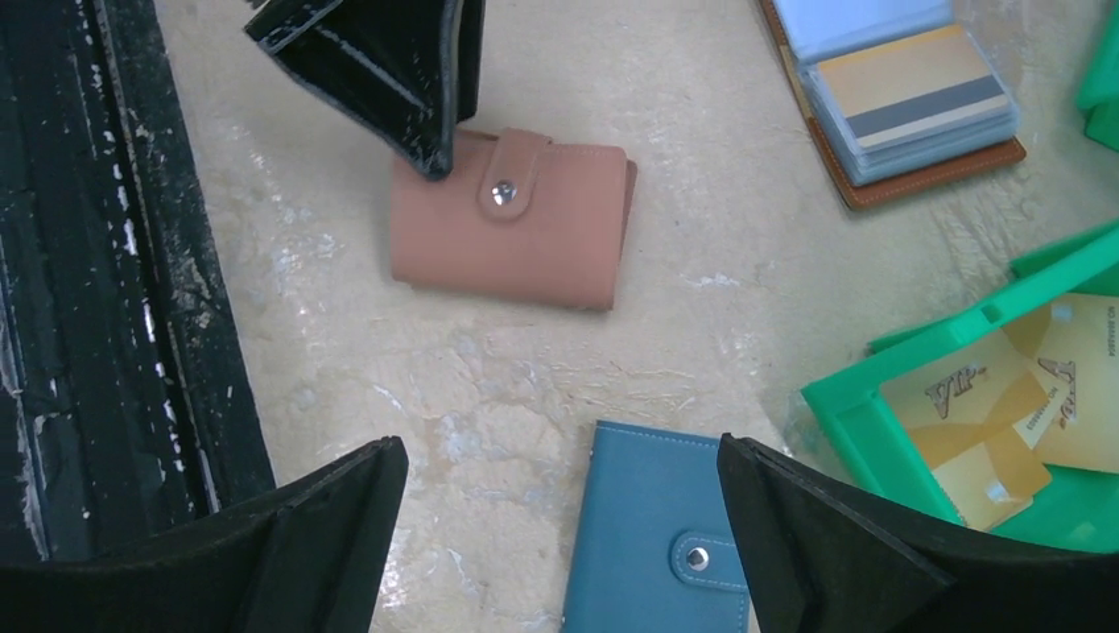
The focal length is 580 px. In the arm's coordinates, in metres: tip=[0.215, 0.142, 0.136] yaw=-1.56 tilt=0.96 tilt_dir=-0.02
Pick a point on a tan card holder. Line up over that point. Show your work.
Tan card holder: pixel (507, 231)
Where the gripper would land: (555, 419)
Gap right in the image ~ -0.023 m
Gap up in the image ~ 0.086 m
Image right, in the arm's axes = (cos(yaw), sin(yaw)) = (cos(-1.56), sin(-1.56)) = (0.011, -1.000)
Image up, in the arm's axes = (-sin(yaw), cos(yaw)) = (1.000, 0.011)
Move = gap right * image right + gap up * image up = -0.023 * (0.011, -1.000) + 0.086 * (1.000, 0.011) = (0.086, 0.024) m
New position = tip + move = (0.215, 0.142) + (0.086, 0.024) = (0.301, 0.166) m
Length of the move = sqrt(0.086**2 + 0.024**2) = 0.089 m
Lined up before moving (within 0.02 m)? 0.089 >= 0.02, so no
